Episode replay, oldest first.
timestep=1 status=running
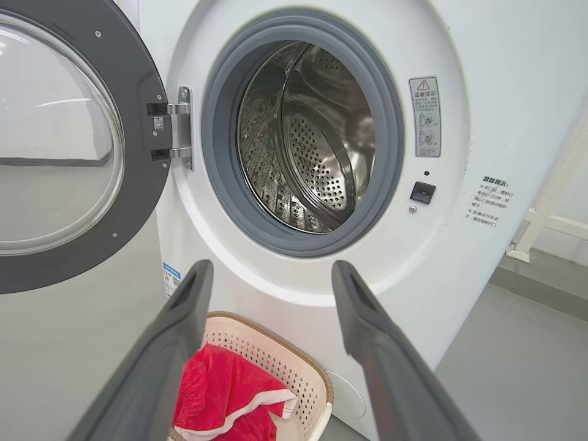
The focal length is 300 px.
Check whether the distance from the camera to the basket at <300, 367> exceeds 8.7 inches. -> yes
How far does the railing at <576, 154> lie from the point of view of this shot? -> around 35.3 inches
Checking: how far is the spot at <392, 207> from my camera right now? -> around 14.9 inches
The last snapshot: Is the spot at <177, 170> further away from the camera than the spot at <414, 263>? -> yes
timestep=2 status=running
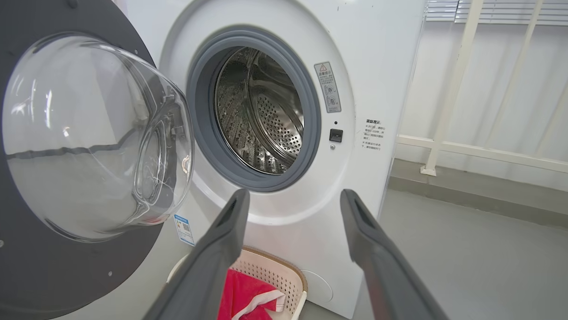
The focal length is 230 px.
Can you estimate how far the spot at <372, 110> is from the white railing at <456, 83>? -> around 33.0 inches
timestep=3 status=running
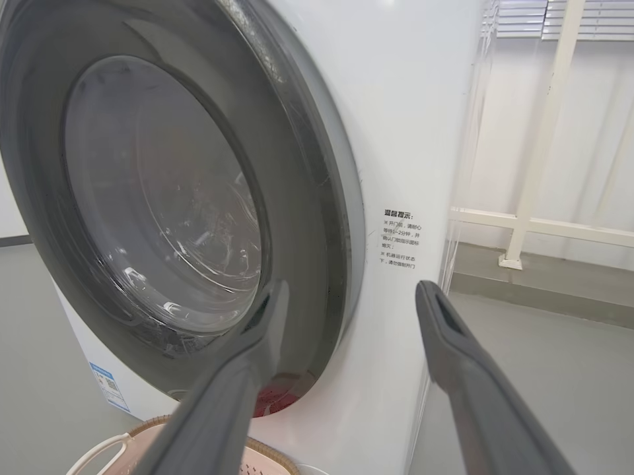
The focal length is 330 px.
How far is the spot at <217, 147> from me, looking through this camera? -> around 12.8 inches
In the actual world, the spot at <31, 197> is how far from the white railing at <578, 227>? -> around 49.0 inches
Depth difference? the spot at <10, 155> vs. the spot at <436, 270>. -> around 5.6 inches
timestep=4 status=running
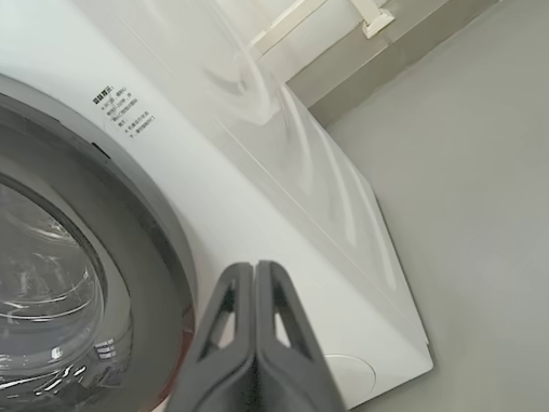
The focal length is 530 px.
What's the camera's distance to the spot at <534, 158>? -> around 30.3 inches
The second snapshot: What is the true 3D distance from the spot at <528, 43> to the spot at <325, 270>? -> around 45.0 inches
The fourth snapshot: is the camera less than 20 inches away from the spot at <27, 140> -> yes
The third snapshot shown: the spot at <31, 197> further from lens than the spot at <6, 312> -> no
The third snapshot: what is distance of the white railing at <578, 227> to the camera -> around 36.0 inches
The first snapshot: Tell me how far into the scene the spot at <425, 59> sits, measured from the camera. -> around 12.0 inches
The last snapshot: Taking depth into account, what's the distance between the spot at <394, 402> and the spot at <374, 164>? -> around 20.2 inches
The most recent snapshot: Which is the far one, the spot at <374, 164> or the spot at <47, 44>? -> the spot at <374, 164>
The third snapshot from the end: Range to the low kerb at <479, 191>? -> around 40.7 inches
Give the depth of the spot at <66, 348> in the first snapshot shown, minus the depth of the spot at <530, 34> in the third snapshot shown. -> -9.9 inches
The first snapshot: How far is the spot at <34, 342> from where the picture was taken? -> around 22.5 inches
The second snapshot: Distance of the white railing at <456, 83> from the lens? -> around 35.8 inches
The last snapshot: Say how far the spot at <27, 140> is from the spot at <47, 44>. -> around 3.0 inches
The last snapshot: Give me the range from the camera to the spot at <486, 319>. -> around 25.1 inches
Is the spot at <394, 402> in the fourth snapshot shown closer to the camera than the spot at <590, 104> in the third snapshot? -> yes
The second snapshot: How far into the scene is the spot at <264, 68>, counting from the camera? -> around 28.9 inches
